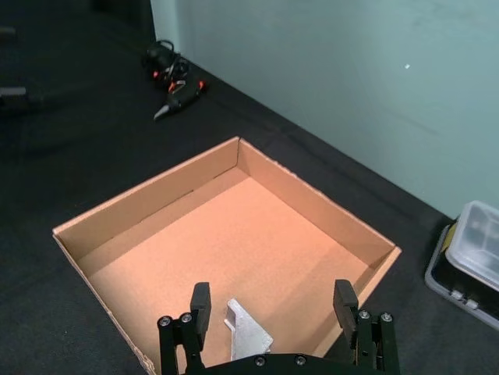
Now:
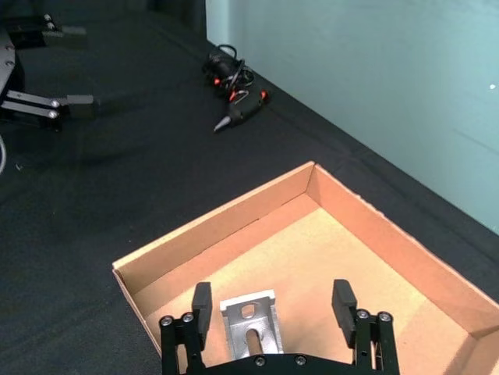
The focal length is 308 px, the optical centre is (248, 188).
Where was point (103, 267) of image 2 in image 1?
[47, 238]
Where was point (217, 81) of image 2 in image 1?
[155, 74]
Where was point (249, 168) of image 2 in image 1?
[187, 149]
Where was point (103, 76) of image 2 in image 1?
[45, 75]
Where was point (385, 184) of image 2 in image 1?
[309, 155]
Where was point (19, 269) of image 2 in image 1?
out of view
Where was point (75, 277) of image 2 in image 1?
[22, 251]
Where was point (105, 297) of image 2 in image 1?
[52, 264]
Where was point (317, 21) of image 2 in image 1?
[256, 16]
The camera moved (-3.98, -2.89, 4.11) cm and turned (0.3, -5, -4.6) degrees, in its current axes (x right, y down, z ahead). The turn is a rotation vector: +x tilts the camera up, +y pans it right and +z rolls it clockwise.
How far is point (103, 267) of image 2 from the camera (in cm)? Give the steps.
Match in image 1: (47, 238)
Lens distortion: small
With the camera's turn undone = (47, 238) rotated by (-0.3, 5, 4.6) degrees = (80, 223)
Disparity in y = 223 − 267 = -44 px
Pixels from centre = 223 − 188 = 35 px
Depth = (focal length × move down − pixels from centre × move ahead) / disparity = (308 × (-2.89) − 35 × 4.11) / (-44) = (-890.12 − 143.85) / (-44) = -1033.97 / (-44) = 23.5 cm
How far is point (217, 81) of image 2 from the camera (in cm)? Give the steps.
Match in image 1: (155, 74)
Lens distortion: small
With the camera's turn undone = (155, 74) rotated by (-0.3, 5, 4.6) degrees = (193, 72)
Disparity in x = 193 − 217 = -24 px
Pixels from centre = 193 − 248 = -55 px
Depth = (focal length × move right − pixels from centre × move ahead) / disparity = (308 × (-3.98) − (-55) × 4.11) / (-24) = (-1225.84 − (-226.05)) / (-24) = -999.79 / (-24) = 41.7 cm
